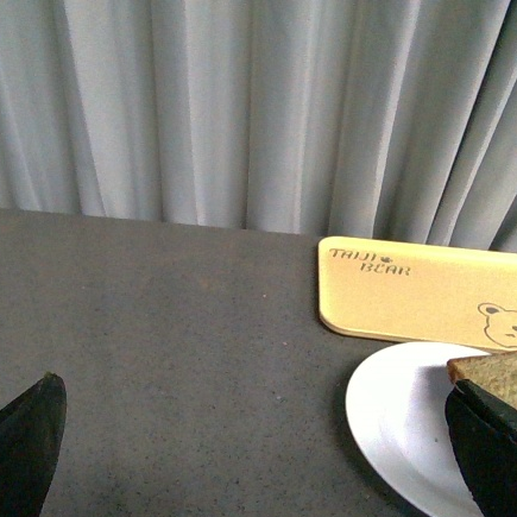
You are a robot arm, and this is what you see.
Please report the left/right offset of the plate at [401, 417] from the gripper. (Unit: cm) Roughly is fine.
right 16

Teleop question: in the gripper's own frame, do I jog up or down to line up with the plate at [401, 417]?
down

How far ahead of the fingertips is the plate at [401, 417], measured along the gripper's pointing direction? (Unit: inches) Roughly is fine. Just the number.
9

